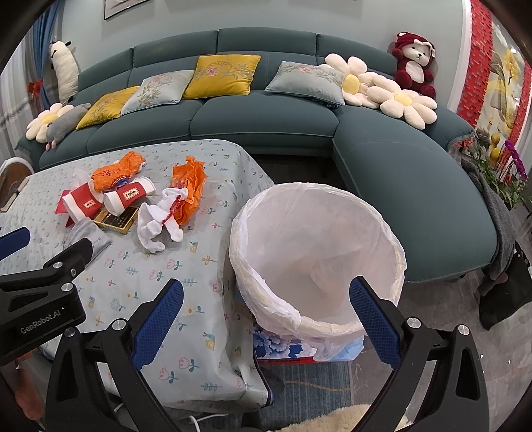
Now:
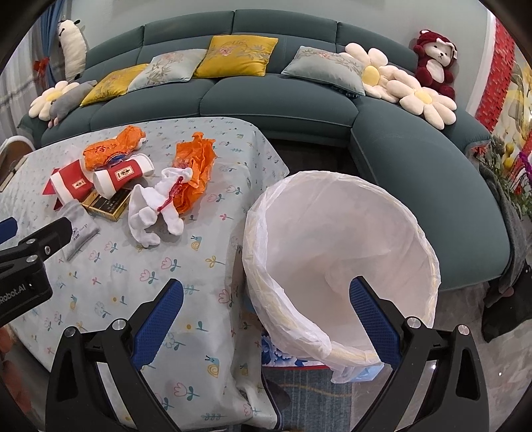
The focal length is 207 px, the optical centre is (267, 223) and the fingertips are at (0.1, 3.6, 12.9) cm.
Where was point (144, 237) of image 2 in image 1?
[151, 245]
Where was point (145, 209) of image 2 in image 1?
[151, 222]
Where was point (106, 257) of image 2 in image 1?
[120, 262]
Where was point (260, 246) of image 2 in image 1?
[242, 244]
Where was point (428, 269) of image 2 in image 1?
[394, 257]
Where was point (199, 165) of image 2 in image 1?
[193, 184]
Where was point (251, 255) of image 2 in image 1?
[235, 251]
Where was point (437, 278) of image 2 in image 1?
[402, 264]
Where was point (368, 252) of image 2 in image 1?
[343, 249]
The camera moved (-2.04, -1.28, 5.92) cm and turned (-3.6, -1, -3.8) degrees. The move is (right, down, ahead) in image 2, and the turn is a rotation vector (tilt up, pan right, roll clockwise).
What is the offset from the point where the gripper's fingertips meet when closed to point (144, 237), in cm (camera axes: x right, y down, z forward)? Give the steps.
Same point in image 1: (151, 245)
Lens distortion: noticeable, but triangulation still works here
With the camera's turn undone = (151, 245) rotated by (3.6, 1, 3.8) degrees = (155, 224)
Disparity in y = 224 - 237 = -13 px
Pixels from centre = 224 - 223 = 1 px
Depth = (focal length * move down - pixels from centre * move ahead) / disparity = (207 * (-1.28) - 1 * 5.92) / (-13) = (-264.96 - 5.92) / (-13) = -270.88 / (-13) = 20.8 cm
Right of the camera: about -14.3 cm
Down from the camera: about 1.6 cm
From the fingertips = (right, down, depth) - fingertips = (-14.3, 1.6, 20.8) - (0.1, 3.6, 12.9) = (-14.4, -2.0, 7.9) cm
Between the fingers? no
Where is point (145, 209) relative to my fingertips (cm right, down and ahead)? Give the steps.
Same point in image 1: (151, 222)
Lens distortion: noticeable, but triangulation still works here
With the camera's turn undone = (151, 222) rotated by (3.6, 1, 3.8) degrees = (156, 202)
Disparity in x = 156 - 145 = 11 px
Pixels from centre = 156 - 267 = -111 px
Depth = (focal length * move right - pixels from centre * move ahead) / disparity = (207 * (-2.04) - (-111) * 5.92) / 11 = (-422.28 - (-657.12)) / 11 = 234.84 / 11 = 21.3 cm
Right of the camera: about -14.4 cm
Down from the camera: about -1.6 cm
From the fingertips = (right, down, depth) - fingertips = (-14.4, -1.6, 21.3) - (0.1, 3.6, 12.9) = (-14.5, -5.2, 8.4) cm
Between the fingers? no
